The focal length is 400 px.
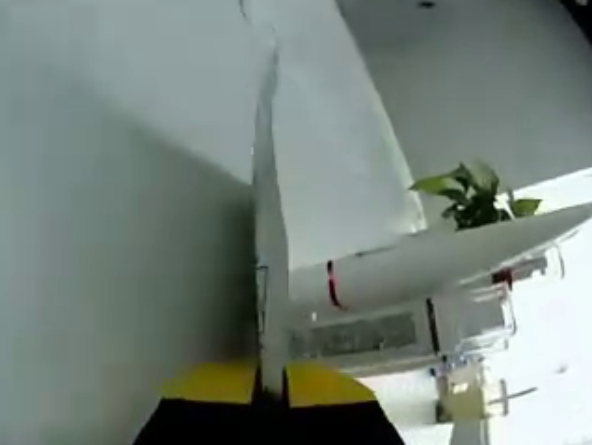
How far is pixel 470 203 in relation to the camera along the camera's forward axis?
95.4 centimetres

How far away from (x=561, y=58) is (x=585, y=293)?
160.8 centimetres

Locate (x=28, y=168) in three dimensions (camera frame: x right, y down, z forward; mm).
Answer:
(-72, -13, 88)

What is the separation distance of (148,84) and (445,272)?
0.155 meters

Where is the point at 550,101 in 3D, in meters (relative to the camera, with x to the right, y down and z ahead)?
(1.736, -0.753, 2.167)

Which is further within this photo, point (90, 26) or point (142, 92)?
point (142, 92)

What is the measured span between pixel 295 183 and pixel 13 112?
0.207 metres

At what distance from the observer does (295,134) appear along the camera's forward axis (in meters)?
0.303

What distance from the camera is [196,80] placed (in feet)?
0.595

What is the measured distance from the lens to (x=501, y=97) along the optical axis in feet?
7.580

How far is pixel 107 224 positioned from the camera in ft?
0.369

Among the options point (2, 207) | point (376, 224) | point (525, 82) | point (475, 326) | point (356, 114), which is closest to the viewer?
point (2, 207)

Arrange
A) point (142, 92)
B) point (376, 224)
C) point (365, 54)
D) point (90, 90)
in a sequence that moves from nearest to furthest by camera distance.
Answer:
point (90, 90) → point (142, 92) → point (376, 224) → point (365, 54)

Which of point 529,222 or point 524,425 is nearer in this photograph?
point 529,222

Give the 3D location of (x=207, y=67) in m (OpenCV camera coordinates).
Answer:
(-0.047, -0.082, 0.195)

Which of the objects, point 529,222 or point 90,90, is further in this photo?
point 529,222

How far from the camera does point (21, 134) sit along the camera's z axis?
0.087 m

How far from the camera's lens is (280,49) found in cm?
32.9

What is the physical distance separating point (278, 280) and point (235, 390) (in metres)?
0.036

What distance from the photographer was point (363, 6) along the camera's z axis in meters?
2.846

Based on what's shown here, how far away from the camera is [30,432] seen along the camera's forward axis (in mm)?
70

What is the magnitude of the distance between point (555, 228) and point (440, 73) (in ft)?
8.929

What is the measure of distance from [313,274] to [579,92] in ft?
9.367
